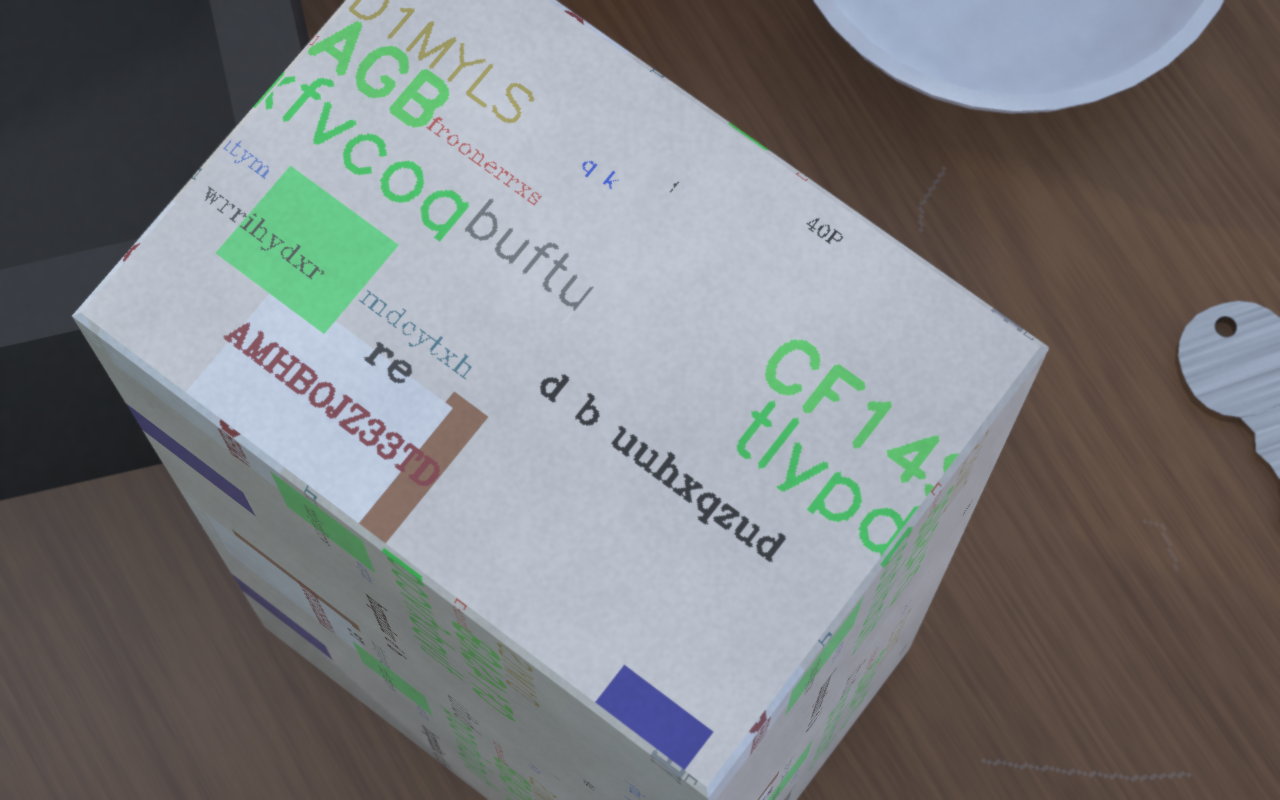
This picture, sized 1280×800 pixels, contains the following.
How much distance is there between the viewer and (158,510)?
1.575 feet

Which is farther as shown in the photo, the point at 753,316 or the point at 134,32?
the point at 134,32

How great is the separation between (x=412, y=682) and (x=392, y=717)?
65 millimetres

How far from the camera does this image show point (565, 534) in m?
0.304

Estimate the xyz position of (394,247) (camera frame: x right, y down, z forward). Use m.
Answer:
(-0.028, -0.017, 0.314)

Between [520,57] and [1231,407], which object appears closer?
[520,57]

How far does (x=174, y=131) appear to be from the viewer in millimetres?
497

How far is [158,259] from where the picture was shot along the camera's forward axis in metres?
0.313

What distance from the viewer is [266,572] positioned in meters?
0.400

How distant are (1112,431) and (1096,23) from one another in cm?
7.6

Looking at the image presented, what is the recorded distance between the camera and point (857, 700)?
1.421ft

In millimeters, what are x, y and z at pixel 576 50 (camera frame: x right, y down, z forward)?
(-7, -41, 321)

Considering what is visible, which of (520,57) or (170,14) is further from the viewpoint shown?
(170,14)

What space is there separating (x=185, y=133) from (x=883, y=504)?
9.01 inches

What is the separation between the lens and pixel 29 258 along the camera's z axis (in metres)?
0.490

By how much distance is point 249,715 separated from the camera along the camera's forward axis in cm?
47.0

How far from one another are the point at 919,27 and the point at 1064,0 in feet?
0.090
